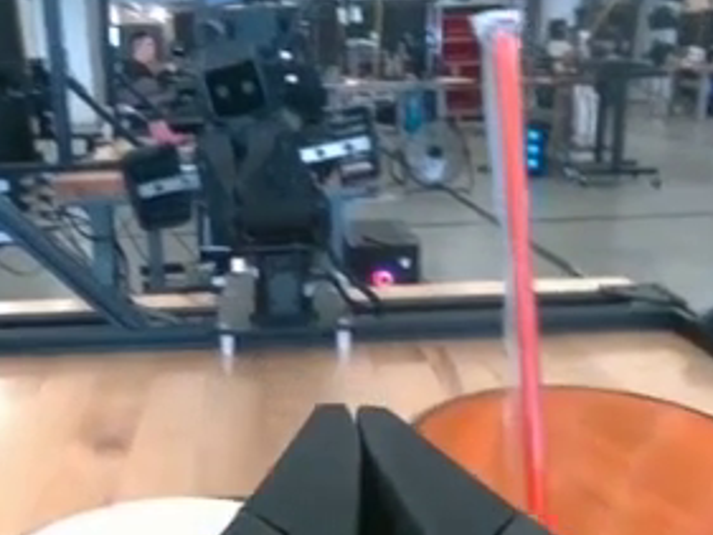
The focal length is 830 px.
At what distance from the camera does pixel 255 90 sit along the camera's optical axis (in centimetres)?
60.6

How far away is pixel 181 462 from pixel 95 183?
1466 millimetres

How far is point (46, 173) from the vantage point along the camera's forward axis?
195.5 cm

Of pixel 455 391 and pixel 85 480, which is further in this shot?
pixel 455 391

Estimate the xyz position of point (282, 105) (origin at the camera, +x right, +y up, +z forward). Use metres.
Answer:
(-0.056, 0.119, 0.613)

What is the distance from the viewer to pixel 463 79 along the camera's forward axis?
4.676 metres

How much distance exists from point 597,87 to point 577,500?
4.888 meters

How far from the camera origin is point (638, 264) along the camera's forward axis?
3.562m

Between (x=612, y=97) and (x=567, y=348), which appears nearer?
(x=567, y=348)

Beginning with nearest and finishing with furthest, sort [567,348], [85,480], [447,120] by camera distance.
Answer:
[85,480]
[567,348]
[447,120]

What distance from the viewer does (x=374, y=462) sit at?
0.290 ft

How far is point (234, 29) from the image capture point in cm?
62.7

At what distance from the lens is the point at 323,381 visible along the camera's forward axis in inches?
27.54

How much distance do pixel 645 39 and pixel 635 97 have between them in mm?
315

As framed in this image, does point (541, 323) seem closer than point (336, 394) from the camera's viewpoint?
No

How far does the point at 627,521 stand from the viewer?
0.230 meters

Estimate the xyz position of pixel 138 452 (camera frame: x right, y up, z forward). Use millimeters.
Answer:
(-153, -130, 558)

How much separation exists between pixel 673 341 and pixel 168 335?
473mm

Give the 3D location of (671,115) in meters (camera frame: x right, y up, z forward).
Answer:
(1.763, 0.854, 4.920)

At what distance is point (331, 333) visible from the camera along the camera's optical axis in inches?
30.85

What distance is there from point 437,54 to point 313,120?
4.175 meters

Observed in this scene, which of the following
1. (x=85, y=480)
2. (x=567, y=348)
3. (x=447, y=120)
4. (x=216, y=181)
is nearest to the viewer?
(x=85, y=480)

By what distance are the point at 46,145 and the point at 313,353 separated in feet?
5.720
